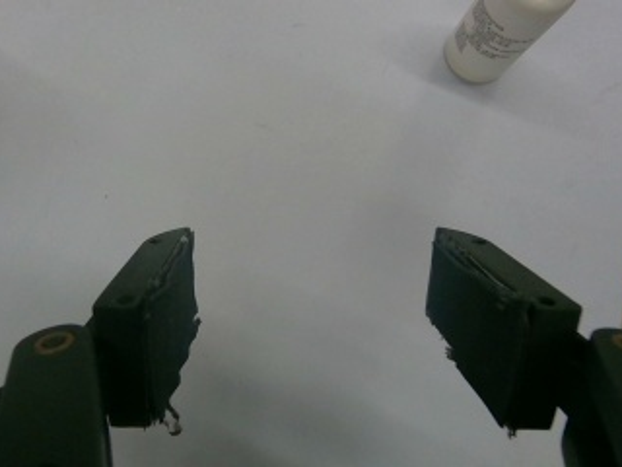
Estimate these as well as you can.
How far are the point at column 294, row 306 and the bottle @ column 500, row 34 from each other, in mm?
137 millimetres
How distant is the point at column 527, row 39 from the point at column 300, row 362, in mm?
158 millimetres
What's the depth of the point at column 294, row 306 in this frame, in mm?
179 millimetres
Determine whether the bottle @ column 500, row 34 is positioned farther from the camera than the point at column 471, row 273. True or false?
True
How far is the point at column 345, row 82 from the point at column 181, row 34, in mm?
80 millimetres
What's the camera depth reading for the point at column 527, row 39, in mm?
174 millimetres
